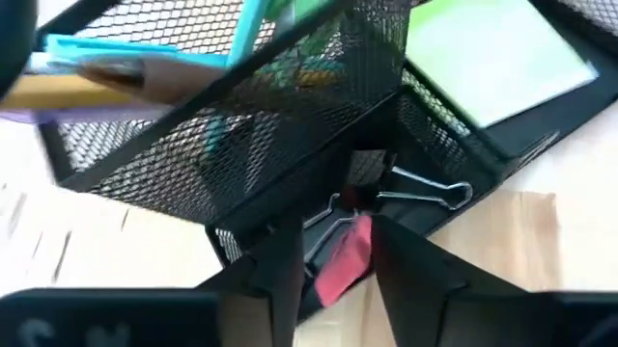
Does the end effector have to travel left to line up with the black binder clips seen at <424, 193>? no
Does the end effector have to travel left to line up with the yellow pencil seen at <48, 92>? yes
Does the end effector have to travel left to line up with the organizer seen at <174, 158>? yes
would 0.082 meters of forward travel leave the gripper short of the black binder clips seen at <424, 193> no
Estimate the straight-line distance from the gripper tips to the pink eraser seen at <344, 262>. It's 1.2 centimeters.
